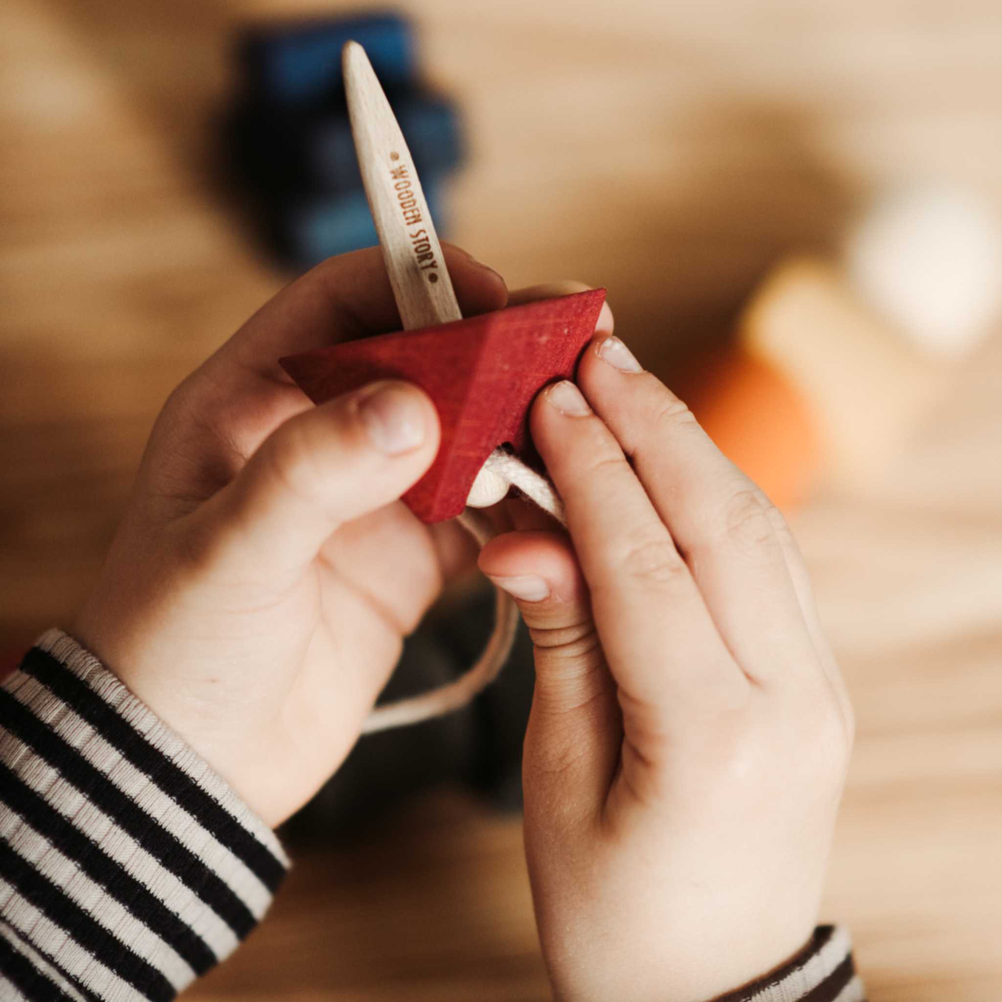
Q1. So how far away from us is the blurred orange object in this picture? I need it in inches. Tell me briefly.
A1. The camera sees the blurred orange object at a depth of 11 inches.

